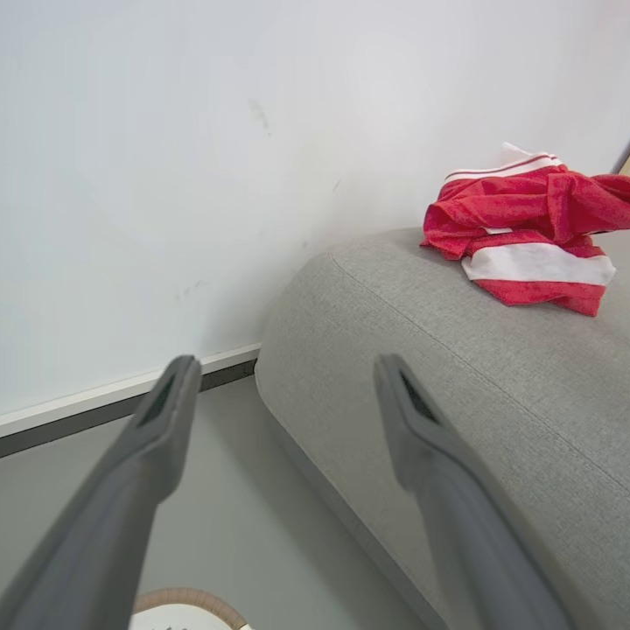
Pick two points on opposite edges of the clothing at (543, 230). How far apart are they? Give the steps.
Real size ≈ 15.3 cm
Edge pixels: (524, 305), (561, 161)
Apparent size = sqrt((561 - 524)^2 + (305 - 161)^2) = 149 px
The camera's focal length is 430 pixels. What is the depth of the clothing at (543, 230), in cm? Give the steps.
Distance from the camera = focal length * real size / apparent size = 430 * 15.3 / 149 = 44.2 cm
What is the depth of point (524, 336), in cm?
39.4
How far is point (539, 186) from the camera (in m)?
0.432
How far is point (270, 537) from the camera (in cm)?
55.0
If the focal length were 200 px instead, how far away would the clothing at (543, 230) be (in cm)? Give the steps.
Distance from the camera = focal length * real size / apparent size = 200 * 15.3 / 149 = 20.5 cm
